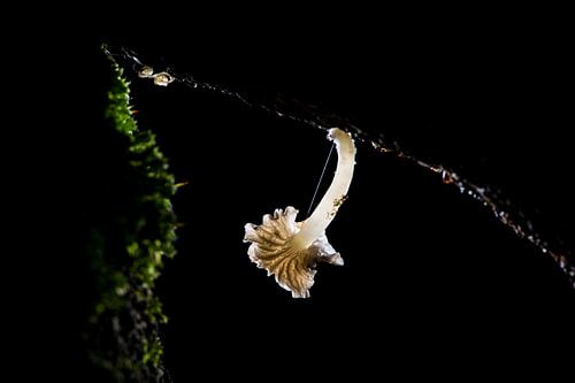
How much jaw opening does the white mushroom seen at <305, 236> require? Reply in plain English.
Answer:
The true width of the white mushroom seen at <305, 236> is 16 millimeters.
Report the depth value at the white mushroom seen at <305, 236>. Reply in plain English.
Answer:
The range from the camera to the white mushroom seen at <305, 236> is 102 millimeters.
